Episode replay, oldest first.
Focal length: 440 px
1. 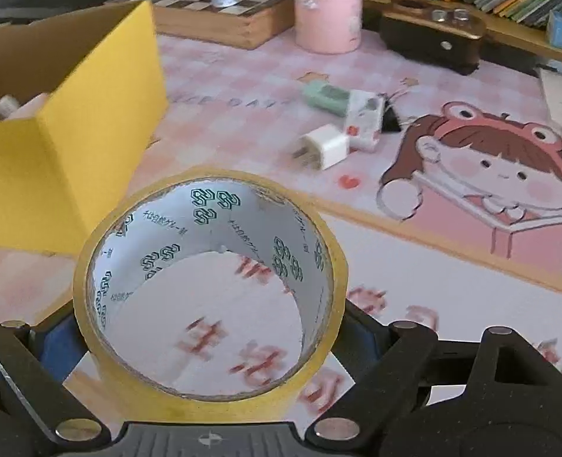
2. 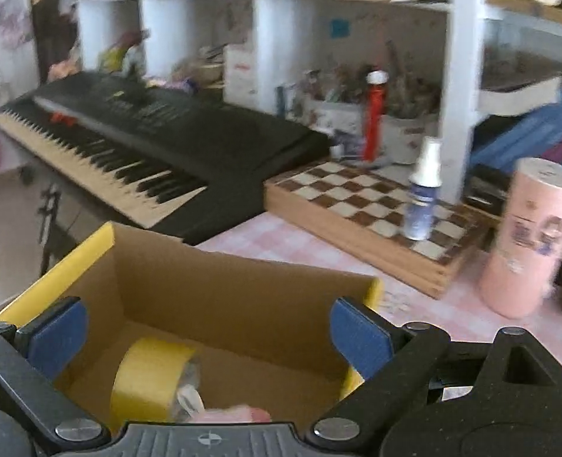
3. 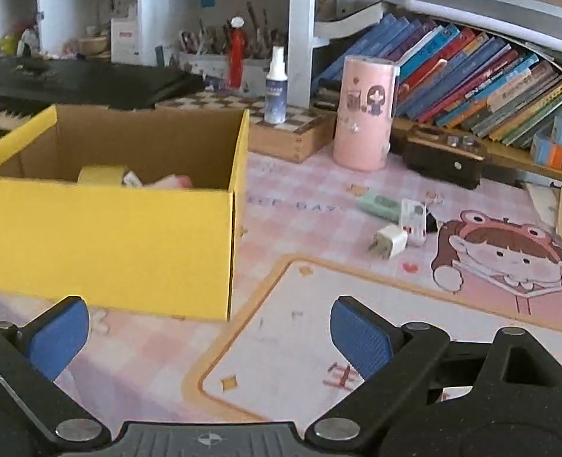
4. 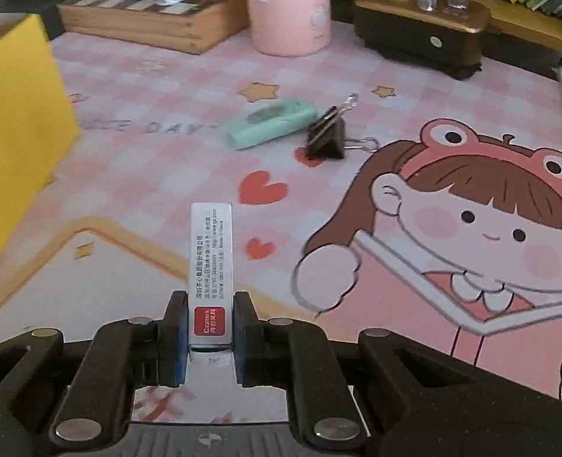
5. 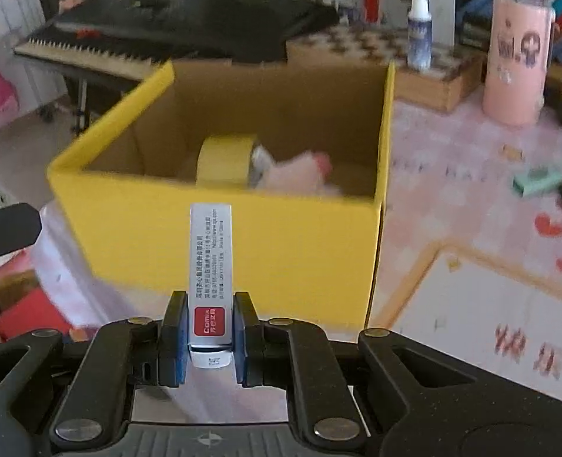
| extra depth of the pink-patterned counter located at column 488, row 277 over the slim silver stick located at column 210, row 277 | 8 inches |
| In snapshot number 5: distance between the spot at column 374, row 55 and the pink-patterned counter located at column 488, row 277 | 15 inches |
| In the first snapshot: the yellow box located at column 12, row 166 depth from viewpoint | 9 inches |
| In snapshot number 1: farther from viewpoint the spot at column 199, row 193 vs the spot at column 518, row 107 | the spot at column 518, row 107 |
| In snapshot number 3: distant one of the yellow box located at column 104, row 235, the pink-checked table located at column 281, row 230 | the pink-checked table |
